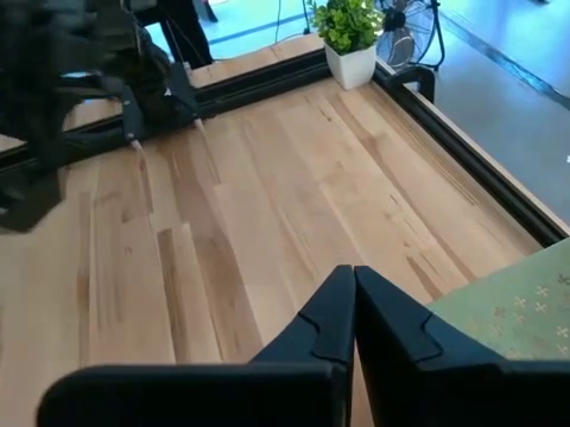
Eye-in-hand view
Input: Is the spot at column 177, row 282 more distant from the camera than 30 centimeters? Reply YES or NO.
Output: YES
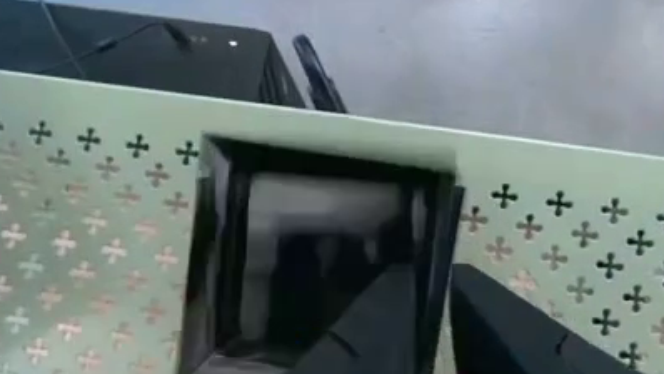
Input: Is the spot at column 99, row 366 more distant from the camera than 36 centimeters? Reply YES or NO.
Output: NO
